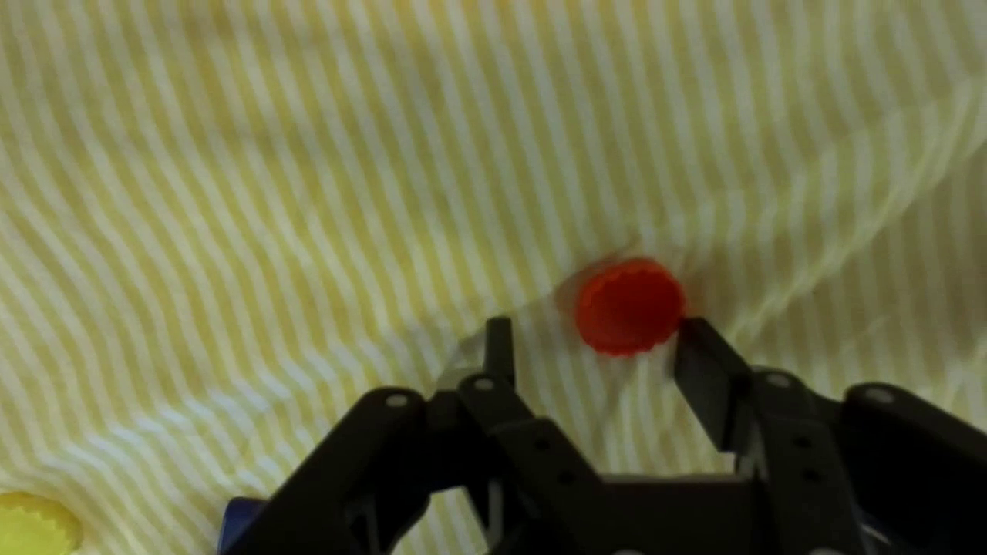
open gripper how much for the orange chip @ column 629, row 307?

3.1 cm

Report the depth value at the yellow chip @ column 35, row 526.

18.4 cm

